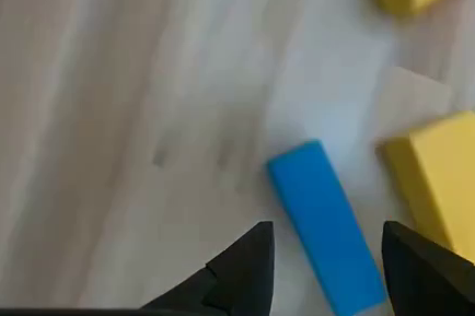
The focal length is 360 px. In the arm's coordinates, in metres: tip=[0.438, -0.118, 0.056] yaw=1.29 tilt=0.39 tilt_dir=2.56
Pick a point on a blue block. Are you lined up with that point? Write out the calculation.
Blue block: at (302, 174)
Spot straight below the gripper: (303, 222)
Gap right in the picture ~ -0.001 m
Gap up in the picture ~ 0.021 m
Picture right, in the arm's axes = (cos(yaw), sin(yaw)) = (cos(1.29), sin(1.29)) = (0.277, 0.961)
Picture up, in the arm's axes = (-sin(yaw), cos(yaw)) = (-0.961, 0.277)
Move = gap right * picture right + gap up * picture up = -0.001 * (0.277, 0.961) + 0.021 * (-0.961, 0.277) = (-0.020, 0.005) m
Target = tip + move = (0.438, -0.118) + (-0.020, 0.005) = (0.418, -0.113) m
Distance to move = sqrt((-0.020)**2 + 0.005**2) = 0.021 m
Lined up (within 0.02 m)? 0.021 >= 0.02, so no
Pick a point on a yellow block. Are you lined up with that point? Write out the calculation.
Yellow block: at (400, 1)
Spot straight below the gripper: (303, 222)
Gap right in the picture ~ 0.038 m
Gap up in the picture ~ 0.092 m
Picture right, in the arm's axes = (cos(yaw), sin(yaw)) = (cos(1.29), sin(1.29)) = (0.277, 0.961)
Picture up, in the arm's axes = (-sin(yaw), cos(yaw)) = (-0.961, 0.277)
Move = gap right * picture right + gap up * picture up = 0.038 * (0.277, 0.961) + 0.092 * (-0.961, 0.277) = (-0.078, 0.062) m
Target = tip + move = (0.438, -0.118) + (-0.078, 0.062) = (0.360, -0.056) m
Distance to move = sqrt((-0.078)**2 + 0.062**2) = 0.100 m
Lined up (within 0.02 m)? 0.100 >= 0.02, so no
